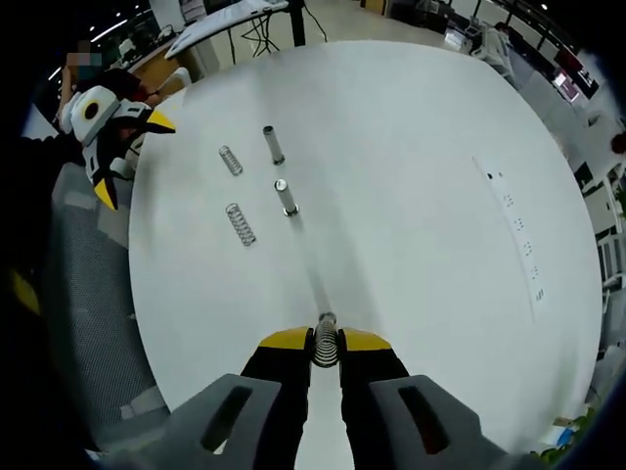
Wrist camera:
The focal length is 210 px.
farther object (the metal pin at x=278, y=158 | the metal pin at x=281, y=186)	the metal pin at x=278, y=158
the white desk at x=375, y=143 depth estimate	25 centimeters
